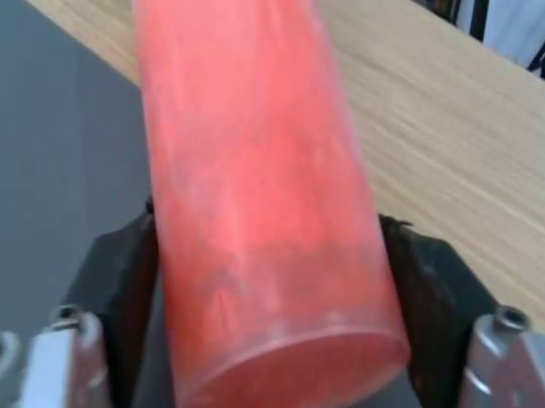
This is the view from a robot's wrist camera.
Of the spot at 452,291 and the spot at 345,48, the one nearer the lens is the spot at 452,291.
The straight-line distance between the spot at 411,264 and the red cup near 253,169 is 5cm.
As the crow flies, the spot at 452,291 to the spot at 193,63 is 8cm.
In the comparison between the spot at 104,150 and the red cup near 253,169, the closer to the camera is the red cup near 253,169.
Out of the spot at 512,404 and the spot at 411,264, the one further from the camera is the spot at 411,264.
